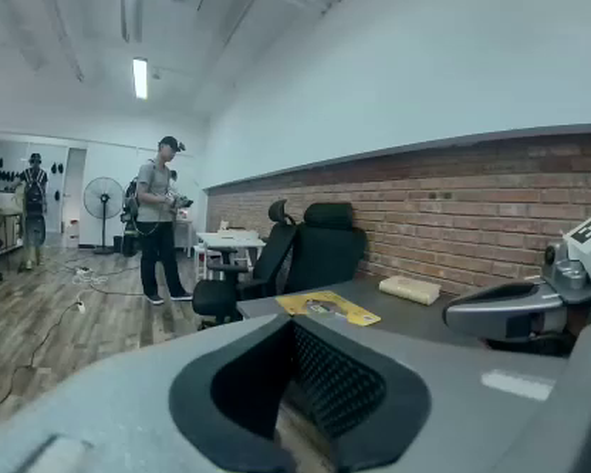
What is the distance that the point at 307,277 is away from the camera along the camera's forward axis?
1353mm

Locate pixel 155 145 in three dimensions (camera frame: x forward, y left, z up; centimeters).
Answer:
(365.2, 287.7, 181.2)

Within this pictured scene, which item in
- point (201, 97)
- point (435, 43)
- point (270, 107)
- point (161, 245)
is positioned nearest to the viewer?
point (435, 43)

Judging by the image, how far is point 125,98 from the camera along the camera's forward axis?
119.18 inches

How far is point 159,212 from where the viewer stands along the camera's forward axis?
6.485 feet

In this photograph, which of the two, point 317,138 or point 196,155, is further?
point 196,155

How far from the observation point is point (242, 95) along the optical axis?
2552 millimetres

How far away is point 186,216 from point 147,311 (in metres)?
2.636

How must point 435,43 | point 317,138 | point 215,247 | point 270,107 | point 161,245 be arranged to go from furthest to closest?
1. point 161,245
2. point 270,107
3. point 215,247
4. point 317,138
5. point 435,43

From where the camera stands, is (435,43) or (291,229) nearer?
(435,43)

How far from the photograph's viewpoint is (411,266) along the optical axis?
3.342 feet

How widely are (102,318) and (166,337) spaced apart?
0.679 m

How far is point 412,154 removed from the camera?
98.1 centimetres

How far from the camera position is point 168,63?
2244 millimetres

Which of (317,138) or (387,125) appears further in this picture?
(317,138)

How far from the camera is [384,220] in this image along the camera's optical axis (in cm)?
114.2

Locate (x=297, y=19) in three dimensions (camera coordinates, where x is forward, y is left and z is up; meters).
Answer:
(1.503, -0.042, 2.141)

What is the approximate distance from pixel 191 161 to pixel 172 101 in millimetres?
1312

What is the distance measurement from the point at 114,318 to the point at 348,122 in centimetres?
245.9

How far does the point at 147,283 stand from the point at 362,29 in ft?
9.666

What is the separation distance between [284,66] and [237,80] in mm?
1566

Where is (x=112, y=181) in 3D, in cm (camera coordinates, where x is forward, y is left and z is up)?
(328.4, 354.3, 99.0)

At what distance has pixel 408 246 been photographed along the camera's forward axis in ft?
3.377
